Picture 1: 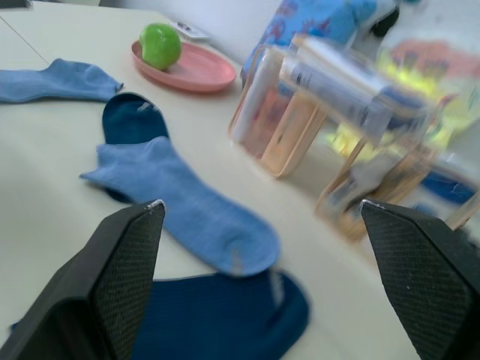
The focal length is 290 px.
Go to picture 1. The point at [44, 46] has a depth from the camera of 19 inches.
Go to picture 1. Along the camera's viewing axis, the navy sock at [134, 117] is 15 inches out.
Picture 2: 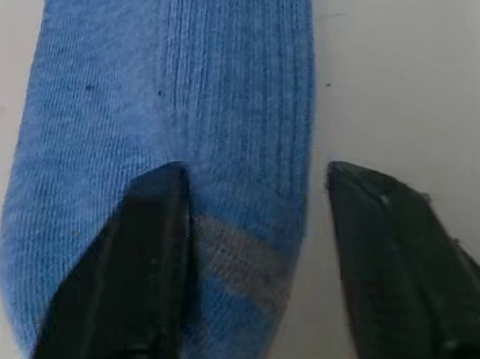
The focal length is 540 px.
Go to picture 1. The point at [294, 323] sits 9 inches from the camera.
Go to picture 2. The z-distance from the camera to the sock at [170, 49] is 4 inches.
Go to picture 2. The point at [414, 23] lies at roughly 4 inches from the camera.
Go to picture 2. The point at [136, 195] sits 3 inches from the camera.
